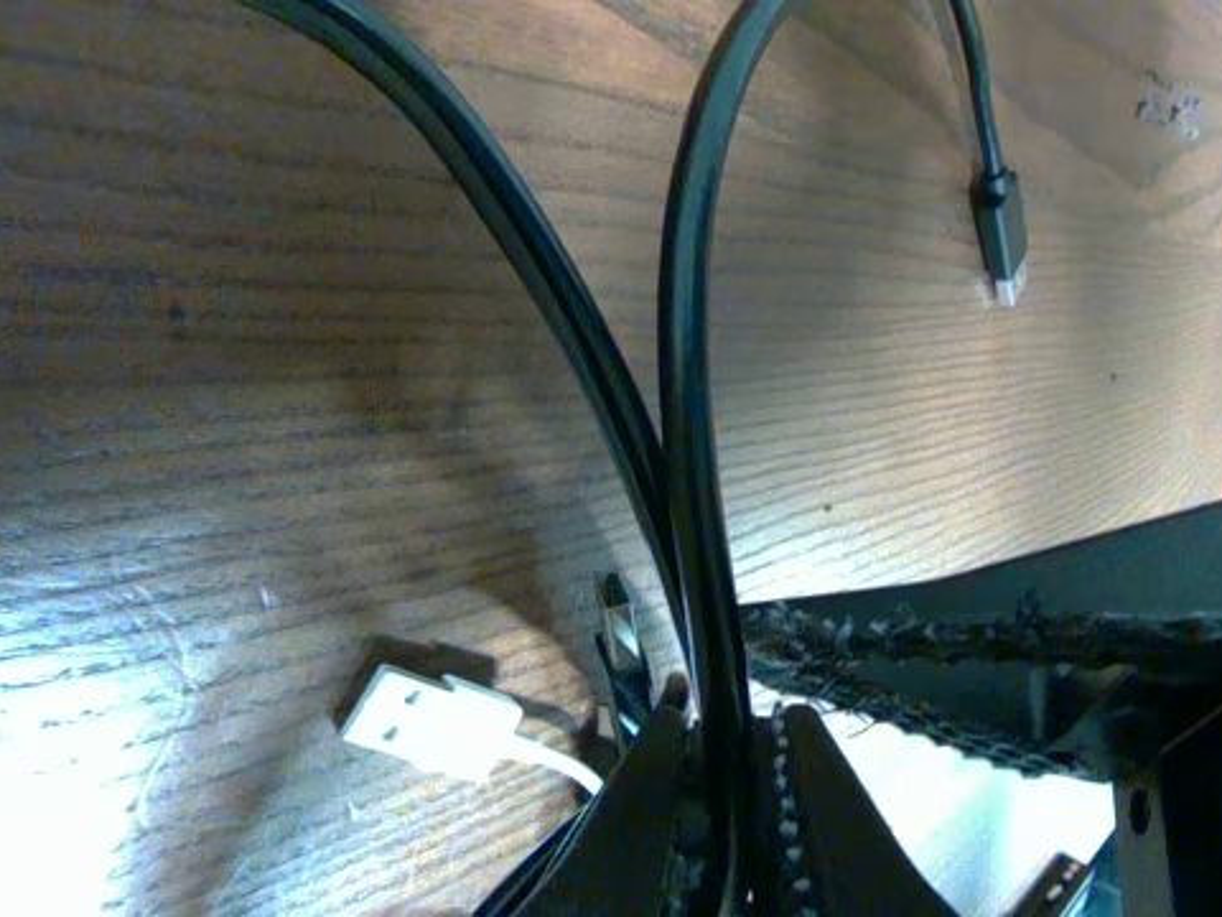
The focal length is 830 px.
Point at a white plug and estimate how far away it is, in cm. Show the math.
Pixel: (421, 722)
Opposite edges: (463, 777), (495, 691)
Apparent size = √((495 − 463)² + (777 − 691)²) = 92 px
Real size ≈ 1.6 cm
Depth = focal length × real size ÷ apparent size = 830 × 1.6 ÷ 92 = 14.4 cm
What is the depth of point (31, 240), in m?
0.082
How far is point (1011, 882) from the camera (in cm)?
47.0
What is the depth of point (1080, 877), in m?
0.533
